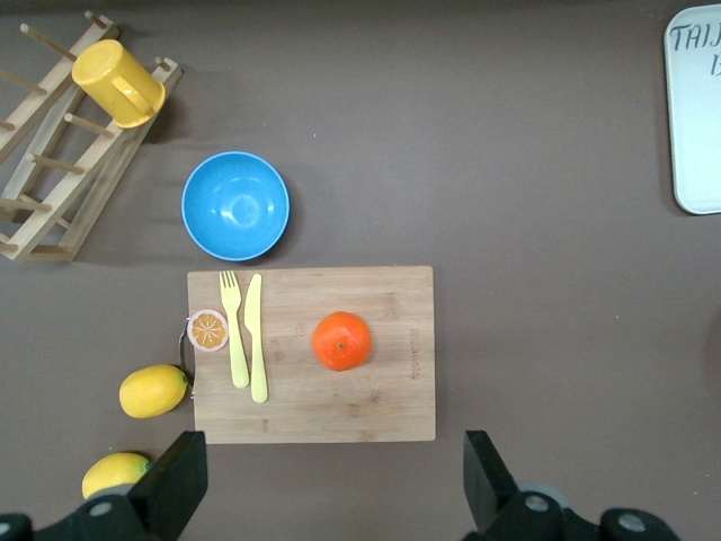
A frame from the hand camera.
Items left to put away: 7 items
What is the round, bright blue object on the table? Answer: It is a bowl.
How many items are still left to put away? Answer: There are 7 items left to put away.
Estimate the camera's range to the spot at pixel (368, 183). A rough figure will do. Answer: 59 centimetres
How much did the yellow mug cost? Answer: I can't tell the mug's price from a photo.
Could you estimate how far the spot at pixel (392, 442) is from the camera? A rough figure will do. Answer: 60 centimetres
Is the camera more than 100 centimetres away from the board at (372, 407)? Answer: nope
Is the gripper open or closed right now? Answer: The gripper is open, with its two black jaws spread well apart.
